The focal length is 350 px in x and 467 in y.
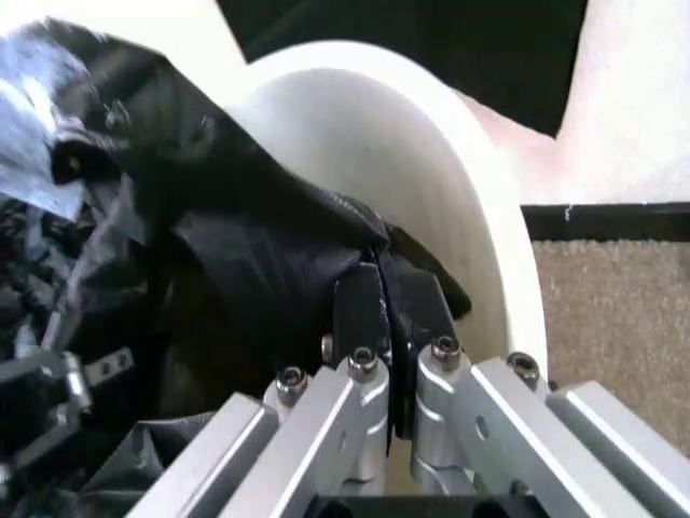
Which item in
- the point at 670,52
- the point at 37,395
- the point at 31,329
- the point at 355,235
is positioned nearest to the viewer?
the point at 355,235

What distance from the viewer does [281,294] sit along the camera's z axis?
0.13 metres

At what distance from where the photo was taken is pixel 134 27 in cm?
43.4

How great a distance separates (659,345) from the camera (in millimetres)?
401

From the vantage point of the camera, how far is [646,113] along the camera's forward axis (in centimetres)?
34.5

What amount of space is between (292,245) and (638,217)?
0.49 meters

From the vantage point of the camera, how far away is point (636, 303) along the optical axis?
0.42 meters

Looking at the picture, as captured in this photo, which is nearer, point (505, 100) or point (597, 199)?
point (505, 100)

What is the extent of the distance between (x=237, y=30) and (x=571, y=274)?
46.1cm

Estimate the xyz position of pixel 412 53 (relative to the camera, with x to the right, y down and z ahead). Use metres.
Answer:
(0.071, -0.150, 0.341)

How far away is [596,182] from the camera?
0.42 metres

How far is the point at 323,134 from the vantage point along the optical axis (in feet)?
0.75

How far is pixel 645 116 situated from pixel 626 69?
52 mm

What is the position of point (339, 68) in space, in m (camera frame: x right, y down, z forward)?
(-0.001, -0.081, 0.199)

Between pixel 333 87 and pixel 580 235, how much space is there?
0.42 metres

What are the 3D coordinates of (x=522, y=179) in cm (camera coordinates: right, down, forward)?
(23.0, -7.5, 44.0)

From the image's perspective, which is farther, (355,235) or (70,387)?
(70,387)

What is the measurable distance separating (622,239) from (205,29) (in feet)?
1.85

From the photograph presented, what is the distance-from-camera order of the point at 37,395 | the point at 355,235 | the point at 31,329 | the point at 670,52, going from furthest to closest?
the point at 31,329, the point at 670,52, the point at 37,395, the point at 355,235

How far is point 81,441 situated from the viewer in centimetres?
17.9

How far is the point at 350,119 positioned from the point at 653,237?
0.46m

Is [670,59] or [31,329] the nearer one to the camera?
[670,59]

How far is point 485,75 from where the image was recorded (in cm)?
30.9
